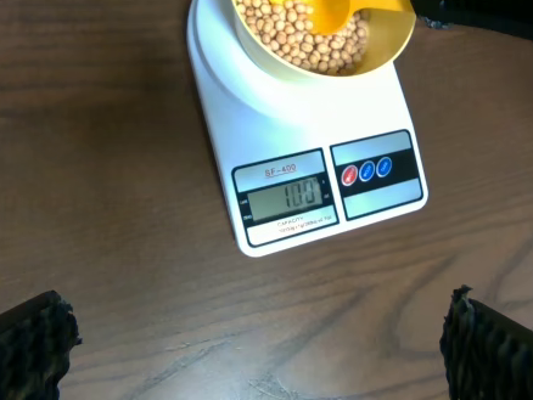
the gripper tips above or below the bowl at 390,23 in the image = below
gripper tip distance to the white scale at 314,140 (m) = 0.20
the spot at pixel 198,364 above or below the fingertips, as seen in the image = below
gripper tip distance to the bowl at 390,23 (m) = 0.23
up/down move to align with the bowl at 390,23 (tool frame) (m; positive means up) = 0.05
